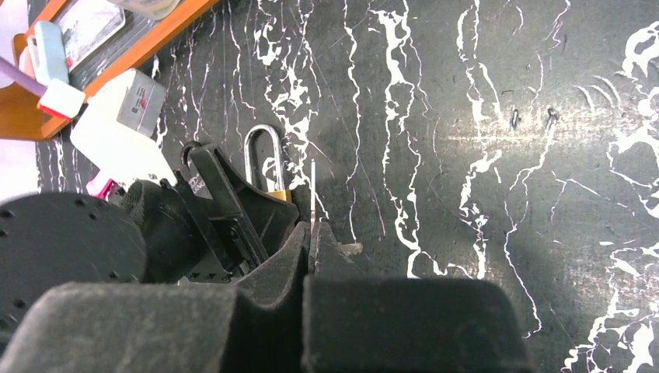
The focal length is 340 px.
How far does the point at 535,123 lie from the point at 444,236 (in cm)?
9.9

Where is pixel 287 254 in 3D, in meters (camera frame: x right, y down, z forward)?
(-0.013, 0.019, 0.102)

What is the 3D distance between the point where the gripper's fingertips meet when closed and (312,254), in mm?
48

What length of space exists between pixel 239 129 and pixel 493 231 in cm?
26.2

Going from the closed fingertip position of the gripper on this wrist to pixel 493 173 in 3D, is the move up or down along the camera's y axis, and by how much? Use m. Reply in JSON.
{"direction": "up", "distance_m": 0.029}

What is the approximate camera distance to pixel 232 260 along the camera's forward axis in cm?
24.1

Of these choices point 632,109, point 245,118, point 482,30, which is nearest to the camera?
point 632,109

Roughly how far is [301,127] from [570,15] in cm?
21.6

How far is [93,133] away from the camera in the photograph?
204mm

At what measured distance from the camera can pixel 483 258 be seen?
24.2cm

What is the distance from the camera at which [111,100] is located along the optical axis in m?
0.20

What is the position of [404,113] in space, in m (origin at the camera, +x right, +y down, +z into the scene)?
(0.059, -0.061, 0.268)

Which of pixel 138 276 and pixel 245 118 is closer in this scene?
pixel 138 276

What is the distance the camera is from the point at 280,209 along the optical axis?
0.29m

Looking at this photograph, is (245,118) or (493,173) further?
(245,118)

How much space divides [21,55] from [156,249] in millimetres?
558

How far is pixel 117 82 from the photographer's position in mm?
204

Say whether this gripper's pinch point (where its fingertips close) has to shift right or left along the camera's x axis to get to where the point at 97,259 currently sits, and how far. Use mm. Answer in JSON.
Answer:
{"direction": "left", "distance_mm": 83}

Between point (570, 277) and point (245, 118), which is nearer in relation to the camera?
point (570, 277)

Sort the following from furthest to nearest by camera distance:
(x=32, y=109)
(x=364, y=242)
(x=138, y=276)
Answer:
(x=32, y=109), (x=364, y=242), (x=138, y=276)

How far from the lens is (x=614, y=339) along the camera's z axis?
20.5cm

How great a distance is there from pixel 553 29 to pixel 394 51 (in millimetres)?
108

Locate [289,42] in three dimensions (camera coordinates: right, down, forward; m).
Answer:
(-0.039, -0.142, 0.323)

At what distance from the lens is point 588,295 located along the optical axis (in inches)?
8.31

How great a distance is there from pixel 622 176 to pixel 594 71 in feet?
0.22

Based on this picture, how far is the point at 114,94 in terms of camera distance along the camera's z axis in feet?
0.66

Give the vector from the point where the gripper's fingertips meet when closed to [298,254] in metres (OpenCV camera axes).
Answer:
(-0.001, 0.002, -0.049)
